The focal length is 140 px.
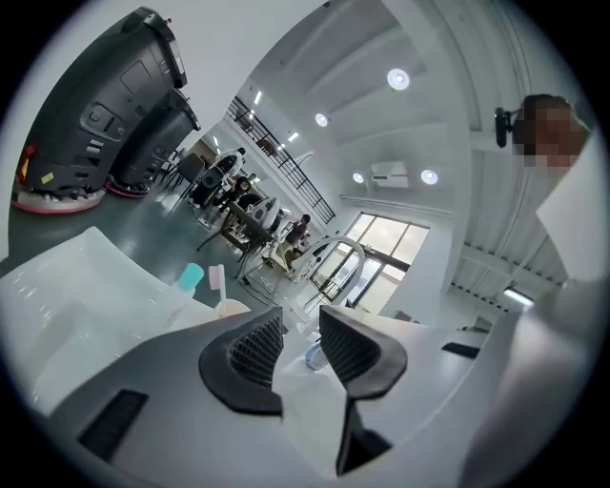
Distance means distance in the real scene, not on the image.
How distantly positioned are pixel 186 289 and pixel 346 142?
23.188 ft

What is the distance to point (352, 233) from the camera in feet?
21.445

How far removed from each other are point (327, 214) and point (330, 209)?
0.334 metres

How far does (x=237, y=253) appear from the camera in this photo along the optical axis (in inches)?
89.02

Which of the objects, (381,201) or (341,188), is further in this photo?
(341,188)

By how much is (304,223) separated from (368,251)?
11.250 ft

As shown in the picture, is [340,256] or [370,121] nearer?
[370,121]

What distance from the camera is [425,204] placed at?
4210 millimetres

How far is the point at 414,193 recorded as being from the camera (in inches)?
188.31

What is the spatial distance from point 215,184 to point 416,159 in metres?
5.990

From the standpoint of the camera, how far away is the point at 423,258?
12.091ft

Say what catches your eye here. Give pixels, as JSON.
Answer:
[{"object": "toothbrush", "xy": [217, 277]}]

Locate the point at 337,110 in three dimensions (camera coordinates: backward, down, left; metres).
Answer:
(-4.349, -4.994, -1.339)

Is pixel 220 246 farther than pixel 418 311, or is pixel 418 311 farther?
pixel 418 311

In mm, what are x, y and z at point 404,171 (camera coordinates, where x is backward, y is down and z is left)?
(-4036, -2336, -3455)

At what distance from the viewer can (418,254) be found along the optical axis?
3.868 metres

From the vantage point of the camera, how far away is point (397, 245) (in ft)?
15.615

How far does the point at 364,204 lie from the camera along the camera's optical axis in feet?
21.378
